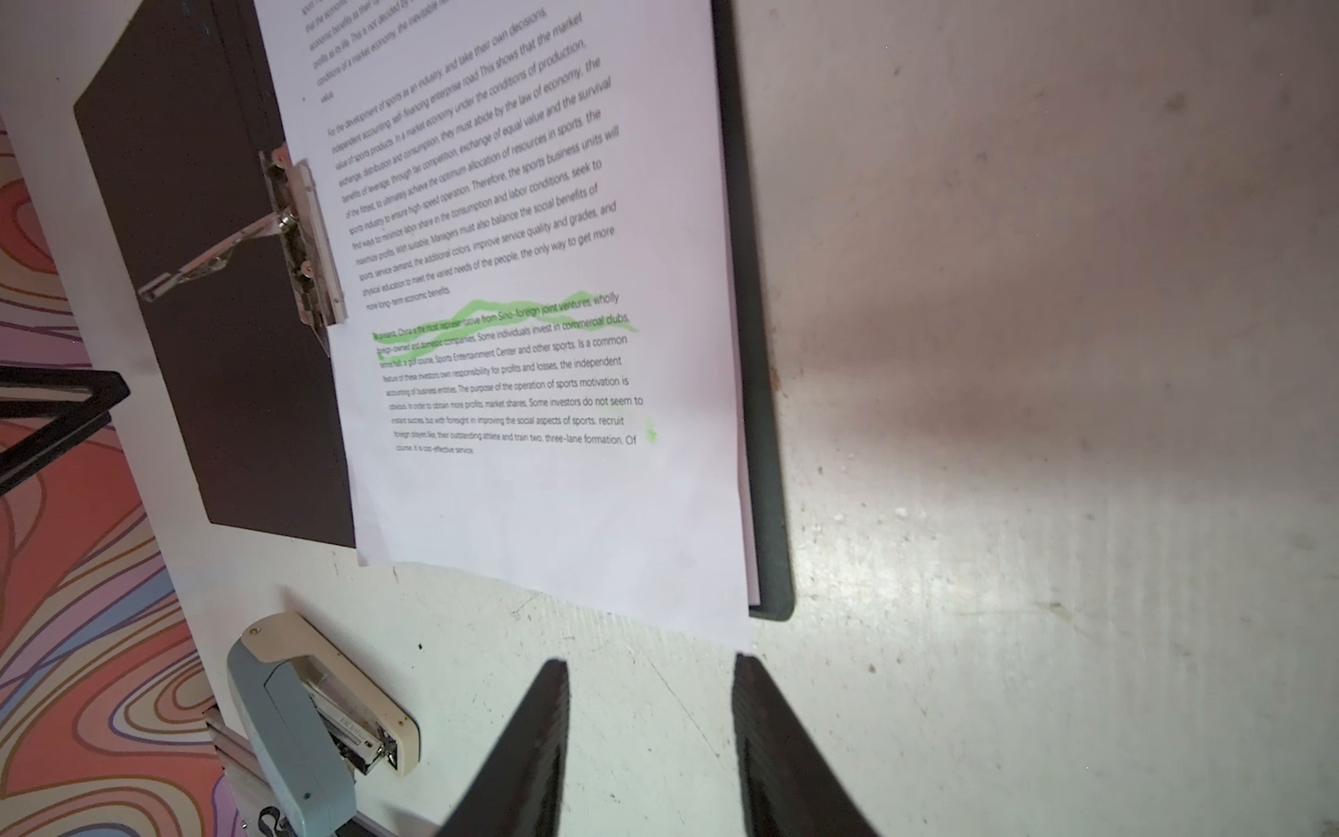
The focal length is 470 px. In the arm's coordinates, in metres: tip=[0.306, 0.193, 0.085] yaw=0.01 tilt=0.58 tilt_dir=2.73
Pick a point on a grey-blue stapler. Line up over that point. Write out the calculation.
Grey-blue stapler: at (311, 717)
Where the gripper would land: (746, 537)
Error right in the picture ≈ -0.269 m
Error up in the picture ≈ -0.175 m
Picture right, in the arm's axes = (cos(yaw), sin(yaw)) = (cos(0.01), sin(0.01)) = (1.000, 0.010)
Picture up, in the arm's axes = (-sin(yaw), cos(yaw)) = (-0.010, 1.000)
Move = error right * picture right + error up * picture up = -0.269 * (1.000, 0.010) + (-0.175) * (-0.010, 1.000) = (-0.267, -0.178) m
Goal = tip + move = (0.306, 0.193) + (-0.267, -0.178) = (0.039, 0.015) m
Length of the move = sqrt((-0.267)^2 + (-0.178)^2) = 0.321 m
Already lined up (within 0.02 m)? 0.321 >= 0.02, so no
